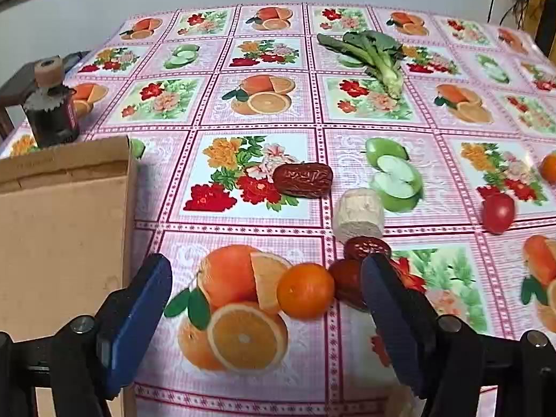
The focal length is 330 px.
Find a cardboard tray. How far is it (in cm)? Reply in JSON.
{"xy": [25, 247], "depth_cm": 21.1}
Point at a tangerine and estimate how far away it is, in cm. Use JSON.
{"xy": [307, 288], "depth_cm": 17.0}
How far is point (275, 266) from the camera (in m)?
0.211
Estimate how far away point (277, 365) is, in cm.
16.2
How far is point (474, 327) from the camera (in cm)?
16.4
